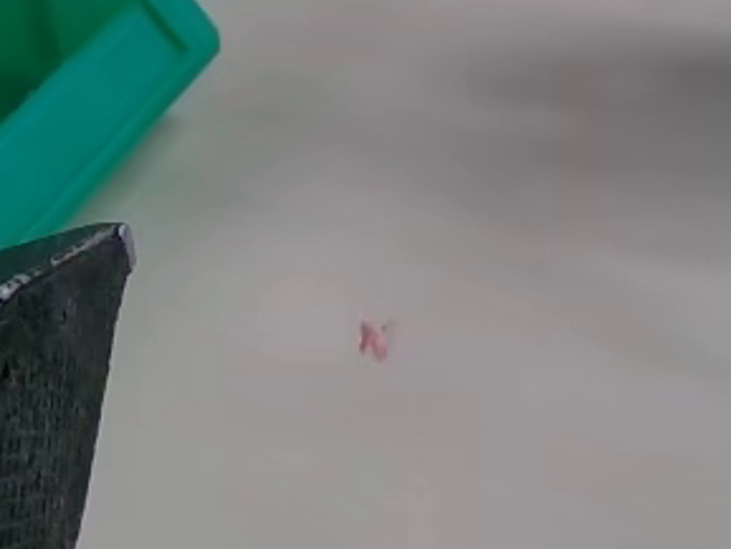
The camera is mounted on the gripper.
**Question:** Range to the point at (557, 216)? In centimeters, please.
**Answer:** 28.7

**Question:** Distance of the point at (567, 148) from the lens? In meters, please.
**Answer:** 0.308

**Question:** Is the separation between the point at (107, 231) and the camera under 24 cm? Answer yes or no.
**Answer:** Yes.

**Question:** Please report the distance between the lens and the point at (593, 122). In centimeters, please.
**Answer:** 31.7

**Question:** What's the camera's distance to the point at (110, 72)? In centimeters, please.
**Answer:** 26.1

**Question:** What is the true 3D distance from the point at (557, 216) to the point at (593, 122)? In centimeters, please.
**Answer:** 4.8

